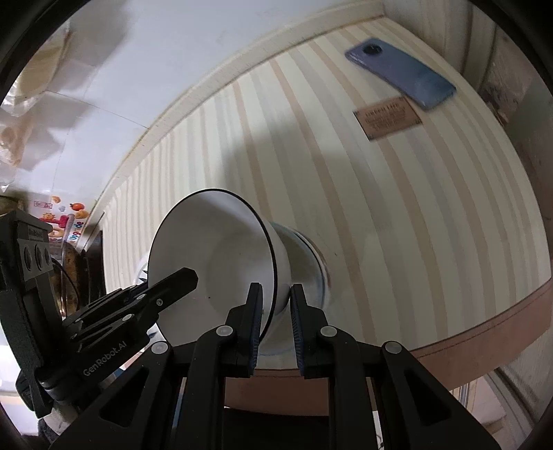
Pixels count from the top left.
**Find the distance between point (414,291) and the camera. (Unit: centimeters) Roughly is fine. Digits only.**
16

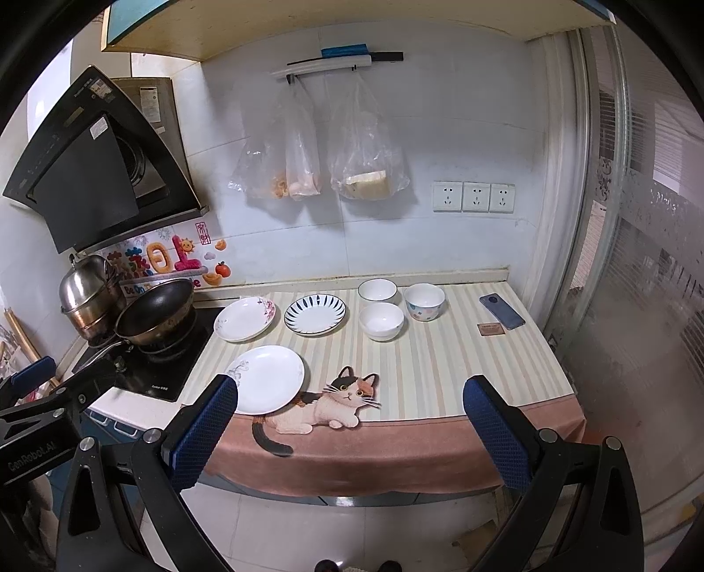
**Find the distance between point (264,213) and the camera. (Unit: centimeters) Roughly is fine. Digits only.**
74

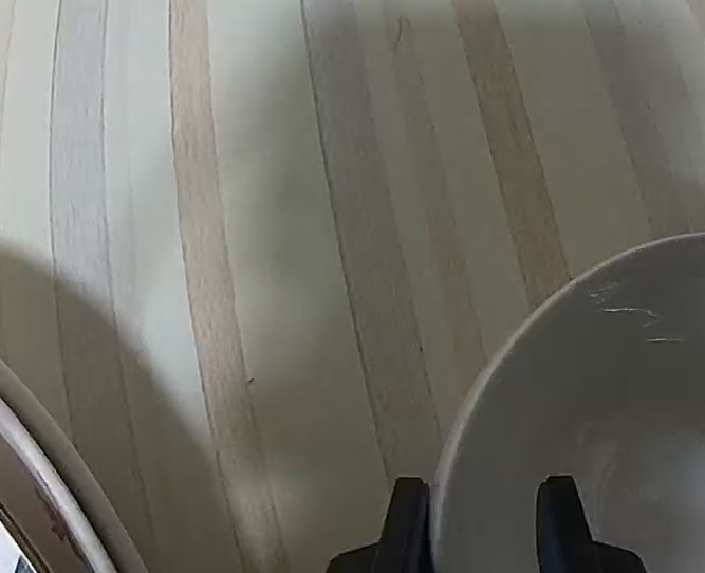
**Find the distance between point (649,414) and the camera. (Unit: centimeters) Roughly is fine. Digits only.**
14

